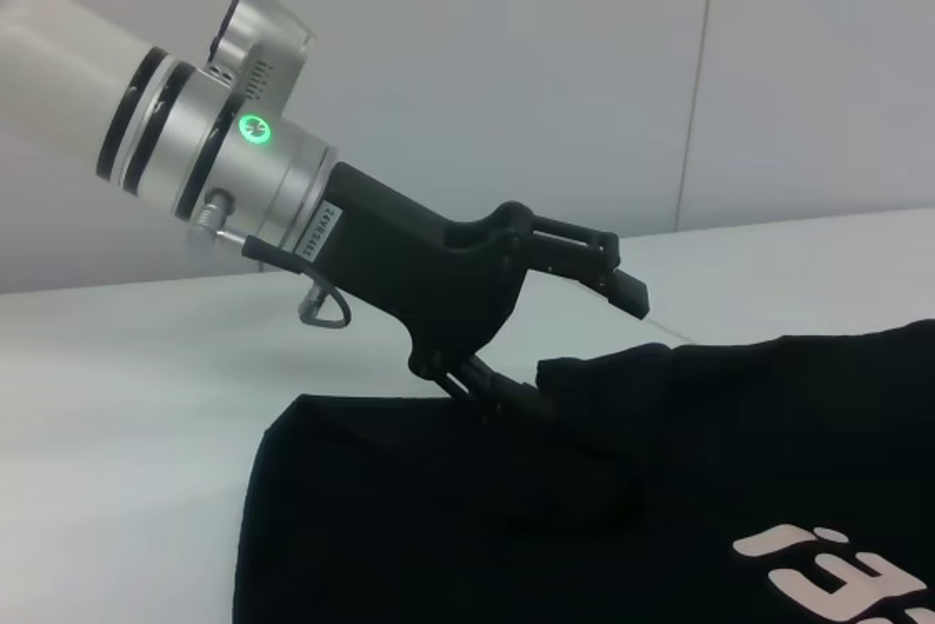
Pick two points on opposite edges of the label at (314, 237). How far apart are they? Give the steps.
Actual span ~ 2.7 cm
Endpoints: (302, 258), (334, 205)
Span in the image = sqrt((334 - 302)**2 + (258 - 205)**2) = 62 px
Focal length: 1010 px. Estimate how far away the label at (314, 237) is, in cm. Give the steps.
Depth = focal length * actual span / span in the image = 1010 * 2.7 / 62 = 44.0 cm
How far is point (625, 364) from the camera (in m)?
0.551
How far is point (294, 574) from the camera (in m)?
0.377
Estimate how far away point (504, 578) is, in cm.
38.2
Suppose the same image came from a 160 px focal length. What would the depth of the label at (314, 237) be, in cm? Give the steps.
Depth = focal length * actual span / span in the image = 160 * 2.7 / 62 = 7.0 cm
